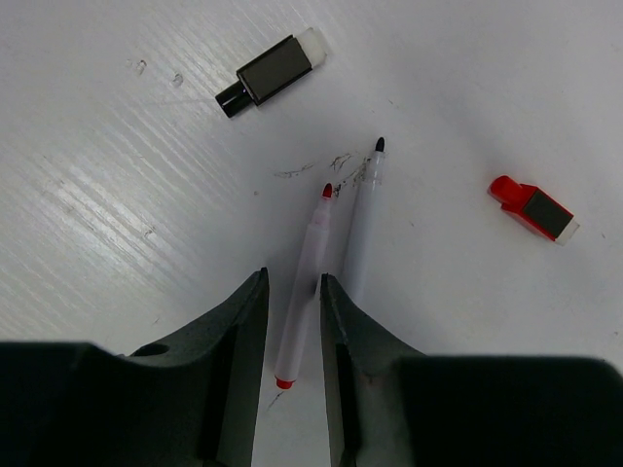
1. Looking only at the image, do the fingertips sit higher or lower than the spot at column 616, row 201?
lower
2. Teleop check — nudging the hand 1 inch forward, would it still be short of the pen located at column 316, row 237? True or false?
false
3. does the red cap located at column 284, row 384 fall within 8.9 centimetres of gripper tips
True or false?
true
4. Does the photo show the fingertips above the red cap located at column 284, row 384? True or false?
true
